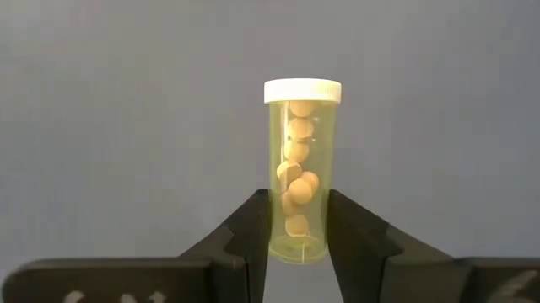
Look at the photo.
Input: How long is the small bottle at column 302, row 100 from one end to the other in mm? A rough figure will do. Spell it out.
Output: Sixty-one millimetres
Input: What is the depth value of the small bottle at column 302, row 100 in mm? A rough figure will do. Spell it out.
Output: Eighty-five millimetres
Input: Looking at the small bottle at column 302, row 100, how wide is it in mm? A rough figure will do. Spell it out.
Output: Twenty-two millimetres
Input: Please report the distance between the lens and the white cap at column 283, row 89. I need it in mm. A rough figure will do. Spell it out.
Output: Eighty-five millimetres
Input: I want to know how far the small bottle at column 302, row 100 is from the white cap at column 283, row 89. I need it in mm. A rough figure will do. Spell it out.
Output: Seven millimetres
